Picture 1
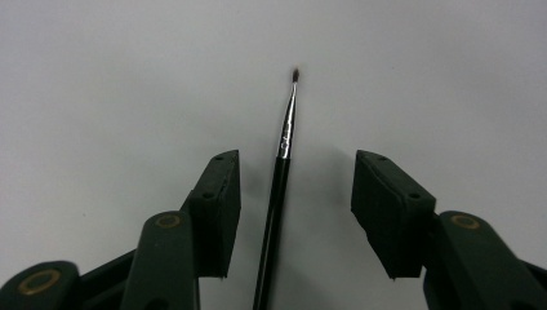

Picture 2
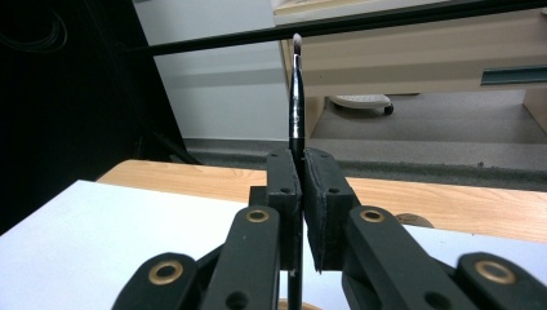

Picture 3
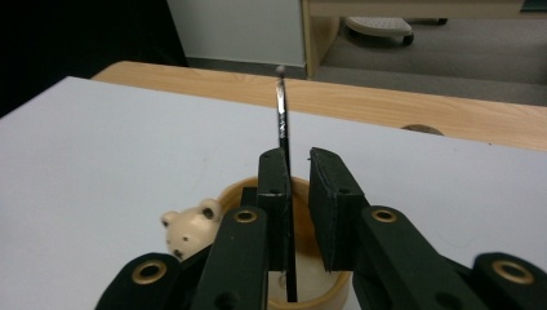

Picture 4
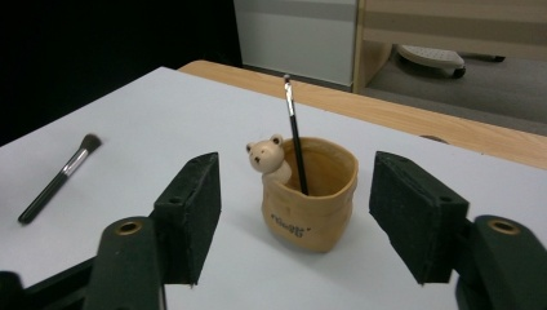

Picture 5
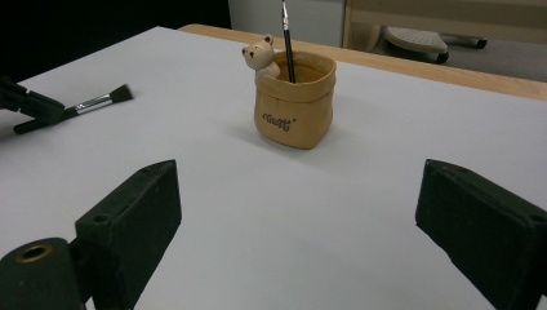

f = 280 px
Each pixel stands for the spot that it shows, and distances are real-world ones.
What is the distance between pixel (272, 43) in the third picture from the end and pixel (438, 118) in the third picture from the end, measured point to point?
49.4 in

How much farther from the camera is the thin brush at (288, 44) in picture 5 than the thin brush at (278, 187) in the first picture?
6.8 in

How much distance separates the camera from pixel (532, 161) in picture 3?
9.1 in

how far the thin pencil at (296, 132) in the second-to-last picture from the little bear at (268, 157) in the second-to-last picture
1.7 in

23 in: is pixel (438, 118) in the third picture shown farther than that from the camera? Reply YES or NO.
NO

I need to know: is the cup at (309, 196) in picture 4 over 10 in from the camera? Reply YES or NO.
NO

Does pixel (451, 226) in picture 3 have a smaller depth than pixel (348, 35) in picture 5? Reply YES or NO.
YES

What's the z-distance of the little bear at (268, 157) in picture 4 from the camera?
8.2 in

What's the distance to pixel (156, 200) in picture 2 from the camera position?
16.3 in

